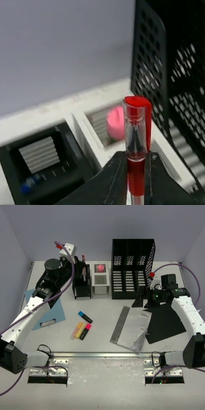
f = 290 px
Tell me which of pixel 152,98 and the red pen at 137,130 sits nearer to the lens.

The red pen at 137,130

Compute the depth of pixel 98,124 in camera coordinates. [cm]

About 47.2 centimeters

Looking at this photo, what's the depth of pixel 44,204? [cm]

About 38.4 centimeters

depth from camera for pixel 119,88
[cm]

About 66.3 centimeters

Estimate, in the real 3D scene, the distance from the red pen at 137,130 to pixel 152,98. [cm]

About 35.8 centimeters

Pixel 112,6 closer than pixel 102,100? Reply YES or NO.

YES

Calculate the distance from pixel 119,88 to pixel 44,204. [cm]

About 34.7 centimeters

